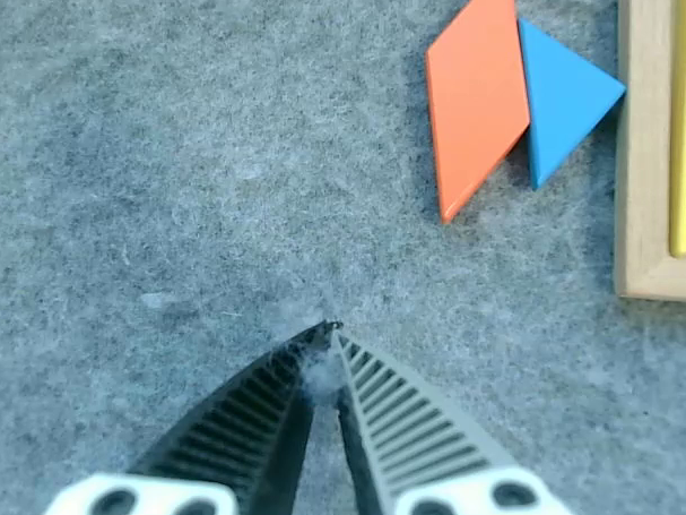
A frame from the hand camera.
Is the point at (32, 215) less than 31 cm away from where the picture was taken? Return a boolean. True
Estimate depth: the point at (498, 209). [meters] 0.139 m
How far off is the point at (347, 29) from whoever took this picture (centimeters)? 15.6 cm
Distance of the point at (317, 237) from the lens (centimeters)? 14.6 cm
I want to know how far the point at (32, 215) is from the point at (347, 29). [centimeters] 11.5 cm
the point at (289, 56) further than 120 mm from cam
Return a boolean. True
